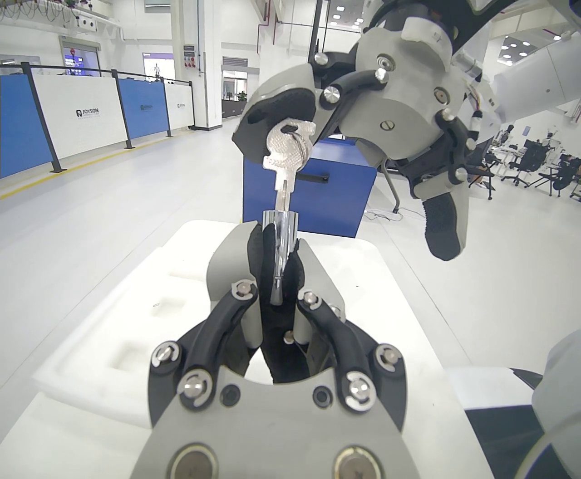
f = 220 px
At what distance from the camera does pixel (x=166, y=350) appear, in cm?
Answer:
7.1 cm
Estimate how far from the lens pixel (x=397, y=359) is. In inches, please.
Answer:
2.7 in
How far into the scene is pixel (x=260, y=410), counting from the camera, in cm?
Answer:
5.3 cm
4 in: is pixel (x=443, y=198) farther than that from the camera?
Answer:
yep
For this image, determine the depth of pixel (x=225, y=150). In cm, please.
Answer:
424.3 cm
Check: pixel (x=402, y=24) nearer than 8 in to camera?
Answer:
yep
